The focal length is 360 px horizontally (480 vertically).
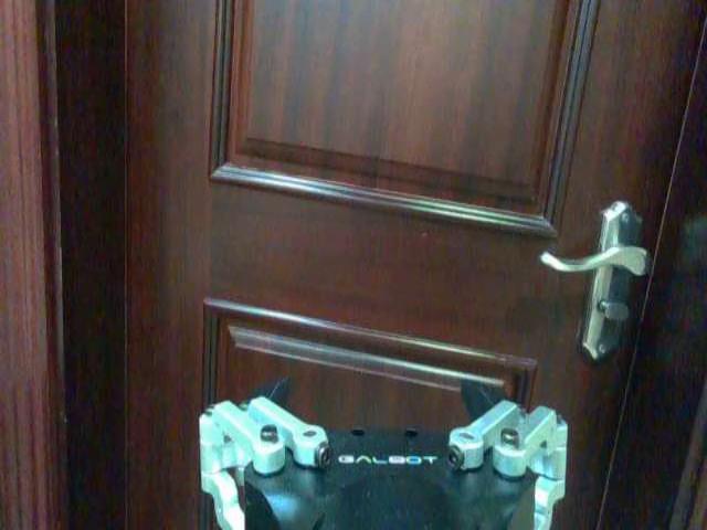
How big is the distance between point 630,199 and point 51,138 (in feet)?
2.186

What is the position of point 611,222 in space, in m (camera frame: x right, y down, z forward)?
(0.307, -0.042, 0.437)

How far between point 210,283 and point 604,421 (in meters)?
0.553

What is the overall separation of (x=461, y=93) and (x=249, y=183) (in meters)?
0.283

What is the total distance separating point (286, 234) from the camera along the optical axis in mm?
483

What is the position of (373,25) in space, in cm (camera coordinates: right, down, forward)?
(1.9, -22.3, 44.0)

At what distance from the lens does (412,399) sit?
0.503 metres

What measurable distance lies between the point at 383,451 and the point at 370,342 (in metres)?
0.354

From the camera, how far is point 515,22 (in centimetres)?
42.7

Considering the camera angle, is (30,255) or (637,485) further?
(637,485)

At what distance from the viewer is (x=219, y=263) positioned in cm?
49.7

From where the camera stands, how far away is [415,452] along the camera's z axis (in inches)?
5.54

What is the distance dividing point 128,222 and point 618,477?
698 millimetres

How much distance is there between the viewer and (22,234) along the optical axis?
391 millimetres

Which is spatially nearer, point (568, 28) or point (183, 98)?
point (568, 28)

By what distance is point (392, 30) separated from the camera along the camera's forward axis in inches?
17.30

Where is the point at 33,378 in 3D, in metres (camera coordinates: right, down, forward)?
(-0.374, 0.095, 0.414)

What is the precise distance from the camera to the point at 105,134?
0.449 m

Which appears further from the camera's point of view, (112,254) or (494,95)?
(112,254)

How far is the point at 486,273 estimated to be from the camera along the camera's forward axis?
18.41 inches

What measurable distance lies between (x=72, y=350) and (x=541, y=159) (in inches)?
23.68
